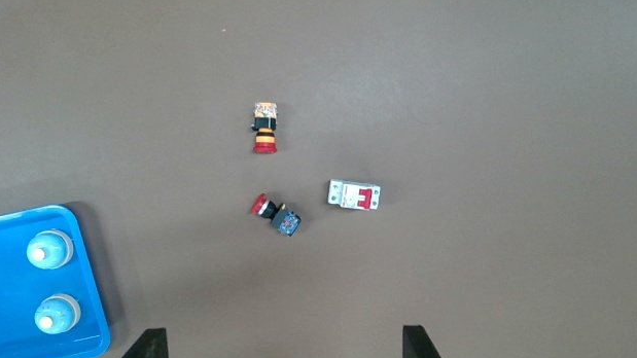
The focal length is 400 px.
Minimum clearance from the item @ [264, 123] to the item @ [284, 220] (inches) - 2.6 inches
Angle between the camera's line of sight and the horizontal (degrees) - 84 deg
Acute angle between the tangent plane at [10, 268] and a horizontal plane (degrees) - 1 deg
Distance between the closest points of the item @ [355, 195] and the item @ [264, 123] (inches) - 3.9 inches
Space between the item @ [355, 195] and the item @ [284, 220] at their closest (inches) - 2.1 inches
